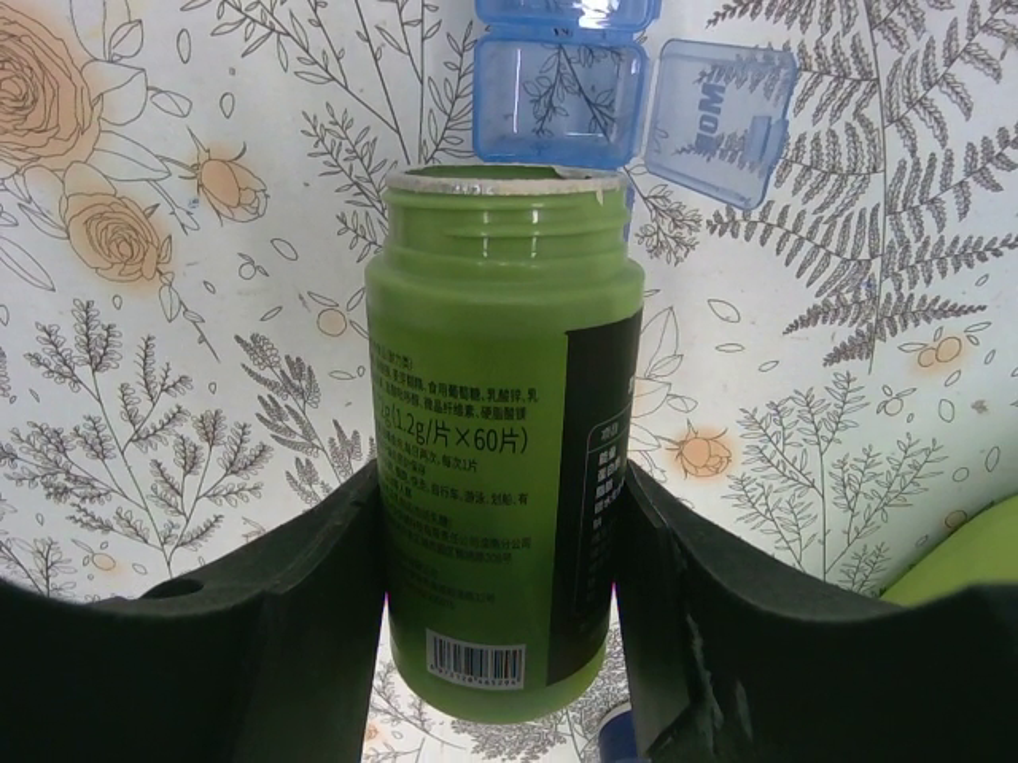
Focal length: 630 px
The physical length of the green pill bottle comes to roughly 105 millimetres.
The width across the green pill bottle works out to 44 millimetres.
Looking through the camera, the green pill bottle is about 90 millimetres away.
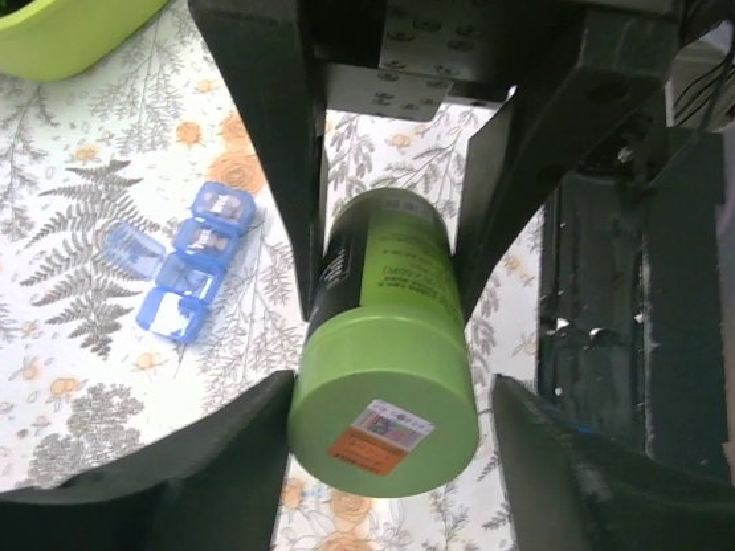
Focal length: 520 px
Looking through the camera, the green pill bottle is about 123 millimetres away.
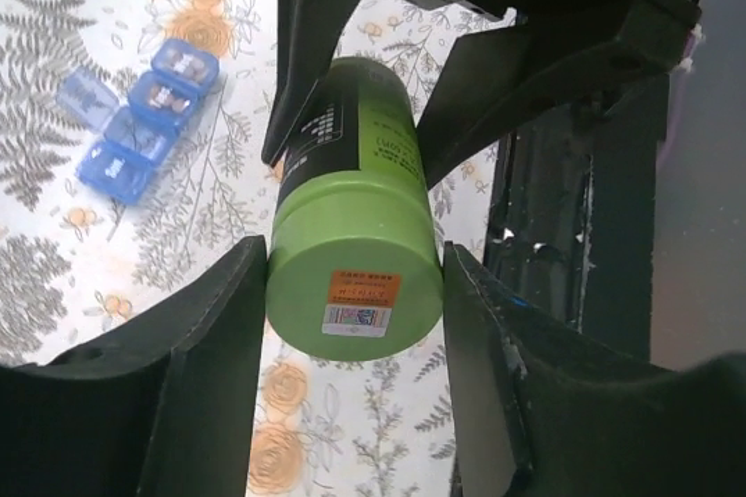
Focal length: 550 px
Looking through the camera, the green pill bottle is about 141 millimetres away.
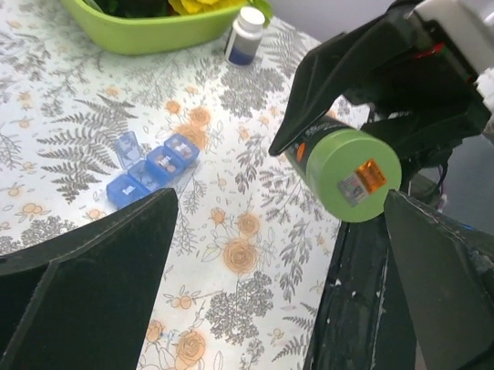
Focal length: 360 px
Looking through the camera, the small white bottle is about 544 millimetres away.
